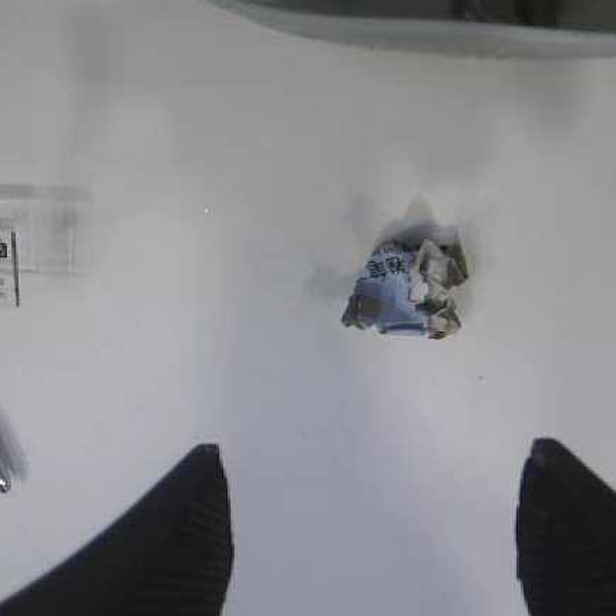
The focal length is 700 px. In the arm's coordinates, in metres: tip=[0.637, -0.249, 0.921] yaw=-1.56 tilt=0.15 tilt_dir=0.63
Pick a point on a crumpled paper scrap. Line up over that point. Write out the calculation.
Crumpled paper scrap: pixel (406, 285)
Going straight down, the gripper lands at: (392, 288)
Offset right in the image: about 0.004 m
Offset up in the image: about 0.001 m
Image right, in the arm's axes = (cos(yaw), sin(yaw)) = (cos(-1.56), sin(-1.56)) = (0.011, -1.000)
Image up, in the arm's axes = (-sin(yaw), cos(yaw)) = (1.000, 0.011)
Move = offset right * image right + offset up * image up = 0.004 * (0.011, -1.000) + 0.001 * (1.000, 0.011) = (0.001, -0.004) m
New position = tip + move = (0.637, -0.249) + (0.001, -0.004) = (0.638, -0.253) m
Length of the move = sqrt(0.001^2 + (-0.004)^2) = 0.004 m
Already lined up (within 0.02 m)? 0.004 < 0.02, so yes
